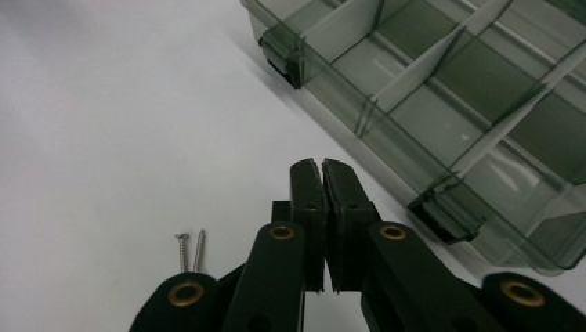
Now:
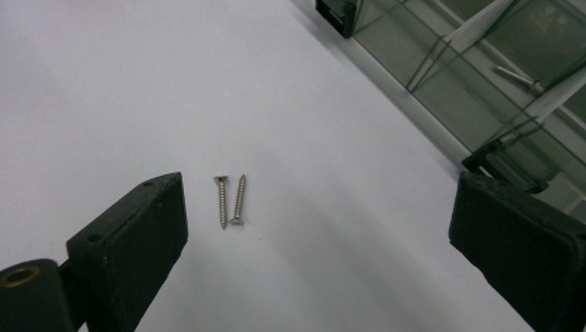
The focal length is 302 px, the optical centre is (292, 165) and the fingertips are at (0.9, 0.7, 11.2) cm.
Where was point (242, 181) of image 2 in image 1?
[201, 236]
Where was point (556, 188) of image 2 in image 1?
[485, 237]
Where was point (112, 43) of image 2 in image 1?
[85, 111]
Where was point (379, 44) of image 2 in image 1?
[323, 94]
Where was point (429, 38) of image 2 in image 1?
[358, 97]
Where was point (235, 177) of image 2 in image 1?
[195, 232]
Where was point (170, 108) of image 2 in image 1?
[136, 170]
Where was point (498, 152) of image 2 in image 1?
[430, 202]
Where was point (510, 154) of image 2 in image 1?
[440, 204]
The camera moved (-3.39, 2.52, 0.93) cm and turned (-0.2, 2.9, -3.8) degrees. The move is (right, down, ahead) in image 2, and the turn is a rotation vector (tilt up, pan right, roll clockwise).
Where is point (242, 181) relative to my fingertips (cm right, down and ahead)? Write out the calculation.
Match in image 1: (201, 236)
Lens distortion: small
With the camera's turn undone = (201, 236) rotated by (0.2, -2.9, 3.8) degrees = (180, 229)
Disparity in x = 180 - 242 = -62 px
Pixels from centre = 180 - 292 = -112 px
Depth = (focal length · move right - pixels from centre · move ahead) / disparity = (302 · (-3.39) - (-112) · 0.93) / (-62) = (-1023.78 - (-104.16)) / (-62) = -919.62 / (-62) = 14.8 cm
Right of the camera = (x - centre x) · depth / focal length = (242 - 292) · 14.8 / 302 = -2.5 cm
Down from the camera = (y - centre y) · depth / focal length = (181 - 165) · 14.8 / 302 = 0.8 cm
Offset = (right, down, depth) - fingertips = (-2.5, 0.8, 14.8) - (0.9, 0.7, 11.2) = (-3.4, 0.1, 3.6) cm
Would the fingertips close on that exact spot? no
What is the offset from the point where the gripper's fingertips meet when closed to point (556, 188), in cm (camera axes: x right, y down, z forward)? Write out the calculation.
Match in image 1: (485, 237)
Lens distortion: small
With the camera's turn undone = (485, 237) rotated by (0.2, -2.9, 3.8) degrees = (459, 246)
Disparity in x = 459 - 556 = -97 px
Pixels from centre = 459 - 292 = 167 px
Depth = (focal length · move right - pixels from centre · move ahead) / disparity = (302 · (-3.39) - 167 · 0.93) / (-97) = (-1023.78 - 155.31) / (-97) = -1179.09 / (-97) = 12.2 cm
Right of the camera = (x - centre x) · depth / focal length = (556 - 292) · 12.2 / 302 = 10.7 cm
Down from the camera = (y - centre y) · depth / focal length = (188 - 165) · 12.2 / 302 = 0.9 cm
Offset = (right, down, depth) - fingertips = (10.7, 0.9, 12.2) - (0.9, 0.7, 11.2) = (9.8, 0.2, 1.0) cm
Would the fingertips close on that exact spot? no
